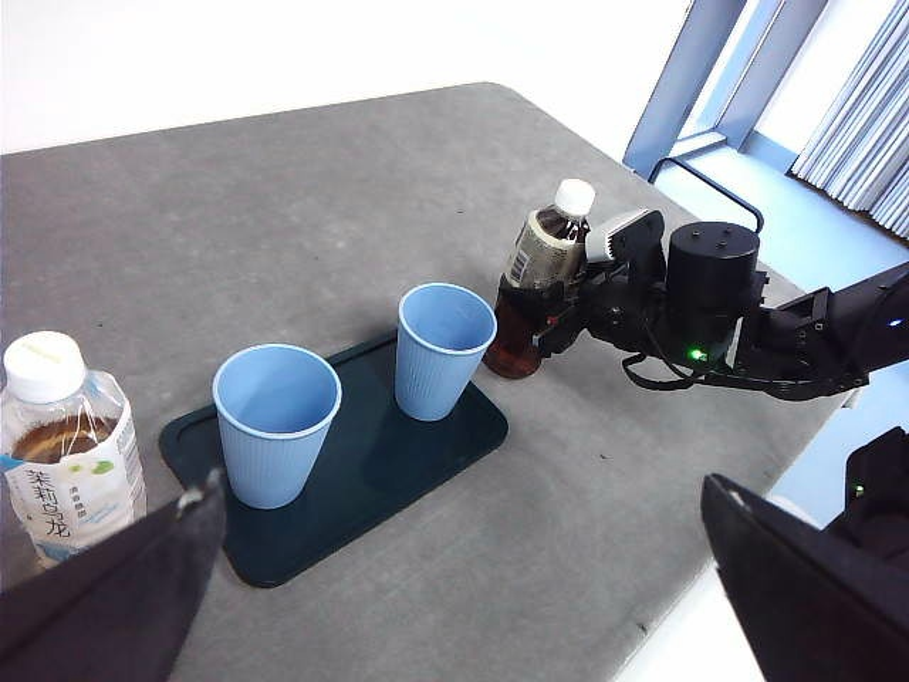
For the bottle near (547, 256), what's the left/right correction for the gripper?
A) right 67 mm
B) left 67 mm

A

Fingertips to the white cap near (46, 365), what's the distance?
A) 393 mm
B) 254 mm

B

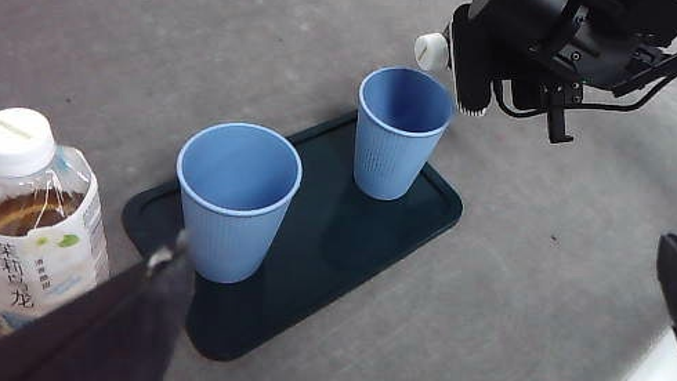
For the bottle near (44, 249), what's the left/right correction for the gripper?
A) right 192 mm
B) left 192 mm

B

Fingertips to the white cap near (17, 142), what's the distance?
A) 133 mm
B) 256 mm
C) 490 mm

B

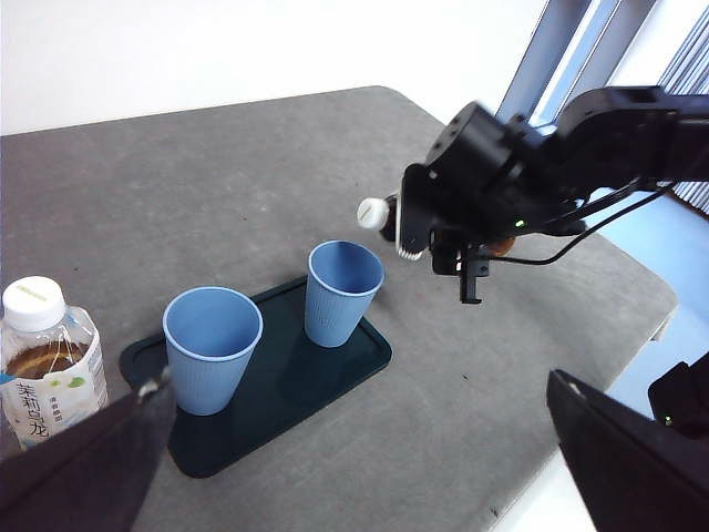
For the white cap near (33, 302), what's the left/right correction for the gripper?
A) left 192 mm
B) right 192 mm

A

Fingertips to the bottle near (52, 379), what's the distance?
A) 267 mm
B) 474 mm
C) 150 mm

A

